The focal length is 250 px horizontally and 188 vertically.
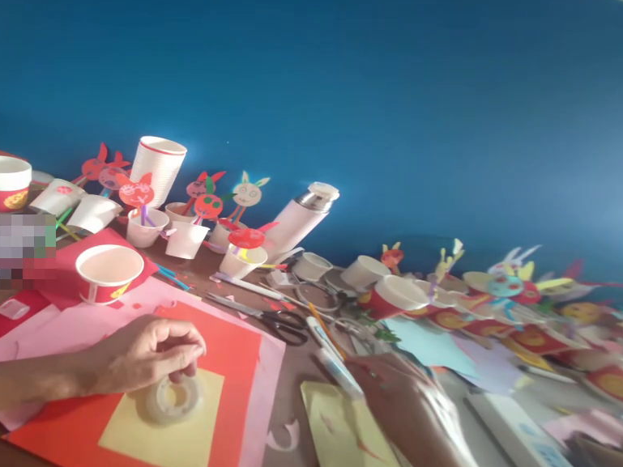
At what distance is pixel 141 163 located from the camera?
315mm

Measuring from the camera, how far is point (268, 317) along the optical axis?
1.368ft

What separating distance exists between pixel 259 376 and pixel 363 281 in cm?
35.3

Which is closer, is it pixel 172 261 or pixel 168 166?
pixel 168 166

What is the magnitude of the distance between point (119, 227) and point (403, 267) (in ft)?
2.011

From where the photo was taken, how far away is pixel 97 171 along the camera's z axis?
34.2cm

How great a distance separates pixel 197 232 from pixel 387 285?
34.4 centimetres

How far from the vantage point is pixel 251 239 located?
1.252ft

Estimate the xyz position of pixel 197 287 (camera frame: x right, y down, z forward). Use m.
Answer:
(-0.174, 0.119, 0.383)

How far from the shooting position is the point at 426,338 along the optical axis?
60.3 centimetres

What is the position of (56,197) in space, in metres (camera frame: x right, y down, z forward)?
(-0.386, -0.072, 0.283)

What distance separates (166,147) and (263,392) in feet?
1.474

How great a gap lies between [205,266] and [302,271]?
200 millimetres

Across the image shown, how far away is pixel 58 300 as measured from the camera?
233mm

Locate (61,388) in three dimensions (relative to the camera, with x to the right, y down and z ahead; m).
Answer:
(-0.168, 0.149, 0.139)

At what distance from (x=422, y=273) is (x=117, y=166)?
2.336 ft

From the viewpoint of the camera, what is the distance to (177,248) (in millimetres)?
380

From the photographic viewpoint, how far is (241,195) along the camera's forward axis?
1.492ft

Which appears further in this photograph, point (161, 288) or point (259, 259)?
point (259, 259)

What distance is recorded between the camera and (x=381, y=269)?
0.625m

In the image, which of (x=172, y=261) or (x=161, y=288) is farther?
(x=172, y=261)
